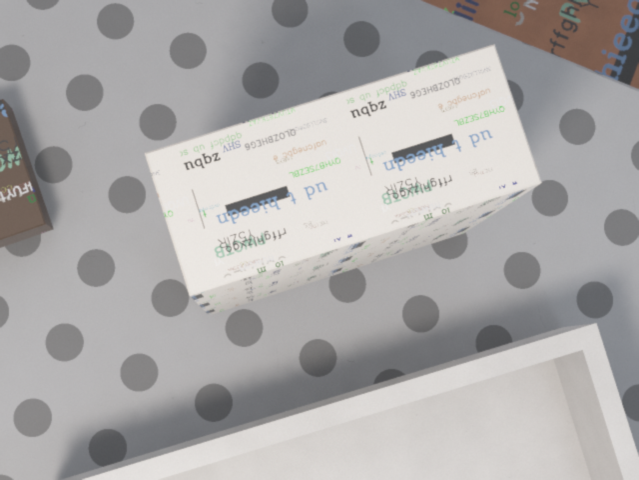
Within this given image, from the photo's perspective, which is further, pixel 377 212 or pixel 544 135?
pixel 544 135

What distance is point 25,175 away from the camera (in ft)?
2.293

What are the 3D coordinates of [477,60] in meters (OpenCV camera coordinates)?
(0.066, -0.075, 0.534)

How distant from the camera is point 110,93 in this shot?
0.734 m

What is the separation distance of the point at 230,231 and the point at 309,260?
0.039 metres

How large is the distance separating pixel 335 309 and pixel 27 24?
0.794 feet

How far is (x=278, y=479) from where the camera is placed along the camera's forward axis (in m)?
0.714

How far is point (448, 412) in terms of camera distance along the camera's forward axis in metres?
0.722

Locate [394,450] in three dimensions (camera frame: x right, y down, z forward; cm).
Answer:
(4.2, 11.8, 71.9)

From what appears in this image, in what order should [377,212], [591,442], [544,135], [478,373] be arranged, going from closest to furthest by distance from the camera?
[377,212] < [478,373] < [591,442] < [544,135]

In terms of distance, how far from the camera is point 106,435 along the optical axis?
71.5 centimetres

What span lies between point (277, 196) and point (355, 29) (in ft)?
0.809

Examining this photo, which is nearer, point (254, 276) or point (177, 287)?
point (254, 276)

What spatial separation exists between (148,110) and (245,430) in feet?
0.663

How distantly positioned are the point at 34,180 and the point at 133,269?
0.244ft

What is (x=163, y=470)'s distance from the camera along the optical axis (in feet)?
2.102

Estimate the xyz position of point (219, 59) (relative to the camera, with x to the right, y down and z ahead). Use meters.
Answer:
(-0.058, -0.104, 0.739)

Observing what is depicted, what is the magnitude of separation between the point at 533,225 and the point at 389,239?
0.186 meters

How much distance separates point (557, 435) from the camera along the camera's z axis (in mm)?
724

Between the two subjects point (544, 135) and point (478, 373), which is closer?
point (478, 373)

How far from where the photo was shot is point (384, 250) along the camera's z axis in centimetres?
65.0

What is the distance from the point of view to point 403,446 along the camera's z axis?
71.9cm

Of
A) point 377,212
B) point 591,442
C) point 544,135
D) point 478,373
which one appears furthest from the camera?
point 544,135
